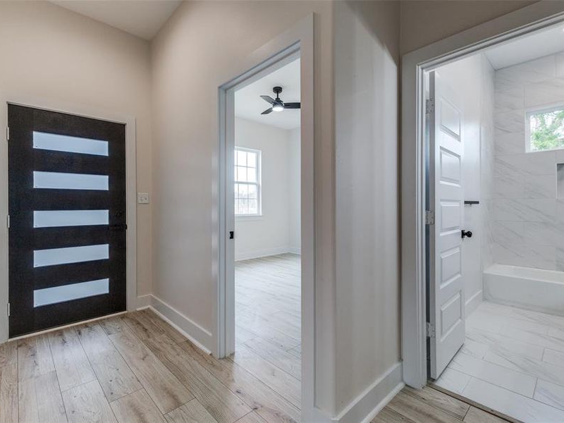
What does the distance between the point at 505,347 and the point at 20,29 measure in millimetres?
5021

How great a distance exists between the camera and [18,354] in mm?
2023

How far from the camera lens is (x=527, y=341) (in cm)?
242

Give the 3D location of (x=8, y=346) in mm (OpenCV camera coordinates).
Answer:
(-2245, 1108, 2129)

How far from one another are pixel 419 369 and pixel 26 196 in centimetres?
339

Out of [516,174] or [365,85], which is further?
[516,174]

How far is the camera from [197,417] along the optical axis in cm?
144

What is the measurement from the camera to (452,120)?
218 centimetres

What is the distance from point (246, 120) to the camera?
5842 mm

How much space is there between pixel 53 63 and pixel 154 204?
5.22ft

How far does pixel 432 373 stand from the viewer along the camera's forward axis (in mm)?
1811

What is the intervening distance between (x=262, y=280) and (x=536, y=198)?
13.1 ft

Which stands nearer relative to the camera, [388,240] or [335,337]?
[335,337]

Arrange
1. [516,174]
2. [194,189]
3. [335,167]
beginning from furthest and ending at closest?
[516,174] > [194,189] > [335,167]

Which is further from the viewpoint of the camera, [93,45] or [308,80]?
[93,45]

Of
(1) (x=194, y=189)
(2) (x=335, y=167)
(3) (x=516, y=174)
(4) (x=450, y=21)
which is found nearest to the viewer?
(2) (x=335, y=167)

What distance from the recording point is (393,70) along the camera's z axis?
68.0 inches

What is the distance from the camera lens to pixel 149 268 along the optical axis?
3037 mm

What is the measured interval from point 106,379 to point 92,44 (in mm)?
3085

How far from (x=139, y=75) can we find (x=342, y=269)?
123 inches

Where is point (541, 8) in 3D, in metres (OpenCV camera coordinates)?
(1.20, -0.94, 1.27)

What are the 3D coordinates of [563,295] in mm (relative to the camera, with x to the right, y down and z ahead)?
(2973, 890, 2912)

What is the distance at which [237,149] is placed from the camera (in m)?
5.76
